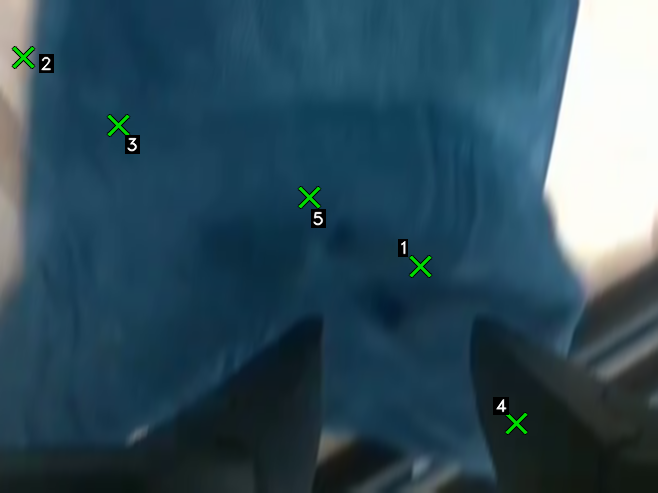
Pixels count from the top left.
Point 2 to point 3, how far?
roughly 1.0 inches

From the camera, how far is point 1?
roughly 6.4 inches

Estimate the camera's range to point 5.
roughly 6.0 inches

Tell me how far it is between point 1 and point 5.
roughly 1.6 inches

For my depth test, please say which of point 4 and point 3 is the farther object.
point 3

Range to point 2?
roughly 4.9 inches

